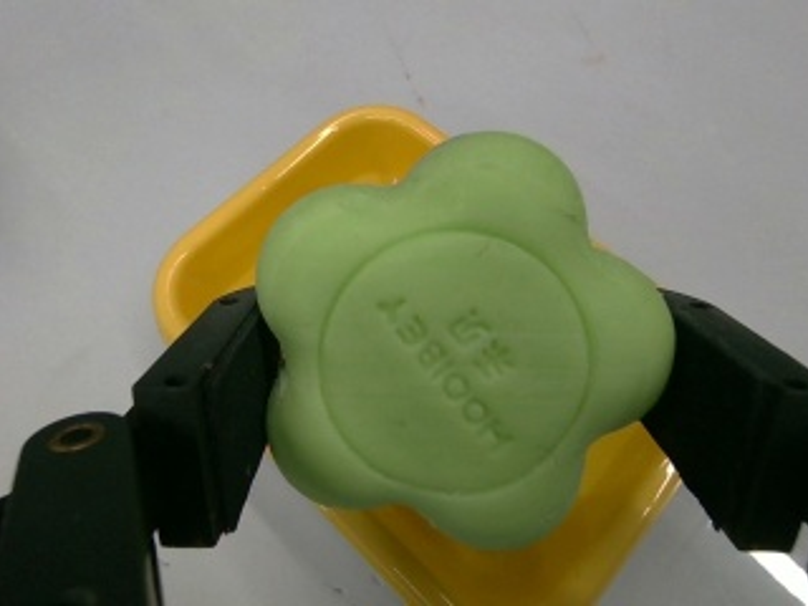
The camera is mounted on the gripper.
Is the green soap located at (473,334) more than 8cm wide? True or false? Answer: False.
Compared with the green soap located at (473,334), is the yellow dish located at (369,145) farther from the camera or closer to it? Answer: Farther.
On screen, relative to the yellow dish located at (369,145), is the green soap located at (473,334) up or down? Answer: Down.
